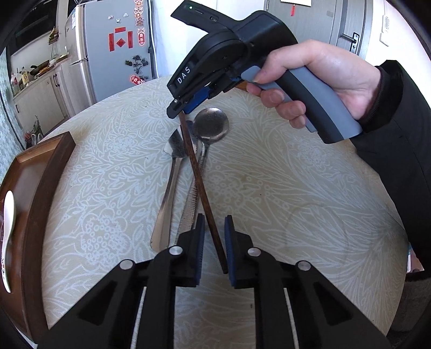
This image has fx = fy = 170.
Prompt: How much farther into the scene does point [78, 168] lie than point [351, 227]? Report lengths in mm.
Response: 33 millimetres.

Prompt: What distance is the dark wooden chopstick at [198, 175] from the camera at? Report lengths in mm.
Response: 155 millimetres.

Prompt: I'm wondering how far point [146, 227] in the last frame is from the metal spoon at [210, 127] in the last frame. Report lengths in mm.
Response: 134 millimetres.

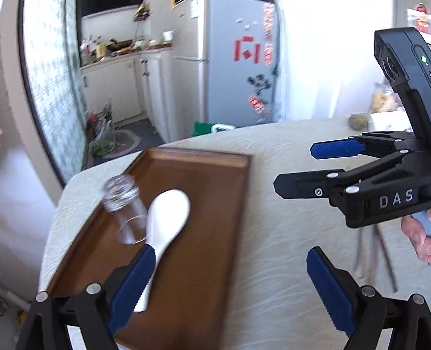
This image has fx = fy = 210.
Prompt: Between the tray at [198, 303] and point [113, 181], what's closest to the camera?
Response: The tray at [198, 303].

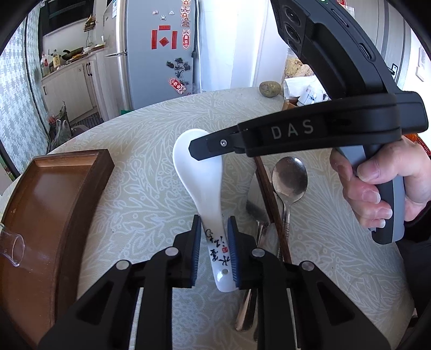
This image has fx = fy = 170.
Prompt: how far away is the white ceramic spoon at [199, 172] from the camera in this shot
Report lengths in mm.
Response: 137 millimetres.

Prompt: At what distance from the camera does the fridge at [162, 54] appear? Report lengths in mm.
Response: 581 millimetres.

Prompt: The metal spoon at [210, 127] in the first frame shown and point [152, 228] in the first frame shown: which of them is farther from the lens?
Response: The metal spoon at [210, 127] in the first frame shown.

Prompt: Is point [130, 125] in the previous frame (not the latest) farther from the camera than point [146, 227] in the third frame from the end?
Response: Yes.

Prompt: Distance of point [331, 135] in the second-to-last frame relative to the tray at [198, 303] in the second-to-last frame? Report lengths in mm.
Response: 449 millimetres.

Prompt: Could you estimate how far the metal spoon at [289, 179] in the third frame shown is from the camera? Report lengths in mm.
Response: 166 millimetres.

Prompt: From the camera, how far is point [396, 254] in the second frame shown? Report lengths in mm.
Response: 172 millimetres.

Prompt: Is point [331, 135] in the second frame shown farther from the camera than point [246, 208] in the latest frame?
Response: Yes.

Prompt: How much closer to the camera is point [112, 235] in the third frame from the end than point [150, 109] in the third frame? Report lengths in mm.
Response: 174 millimetres.

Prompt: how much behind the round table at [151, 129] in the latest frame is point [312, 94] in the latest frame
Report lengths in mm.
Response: 39 millimetres.

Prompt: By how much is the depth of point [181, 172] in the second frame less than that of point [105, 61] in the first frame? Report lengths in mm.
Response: 199 millimetres.

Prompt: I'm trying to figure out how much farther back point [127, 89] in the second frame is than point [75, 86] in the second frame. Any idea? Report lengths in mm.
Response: 463 millimetres.

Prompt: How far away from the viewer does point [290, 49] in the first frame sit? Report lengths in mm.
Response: 88 millimetres.

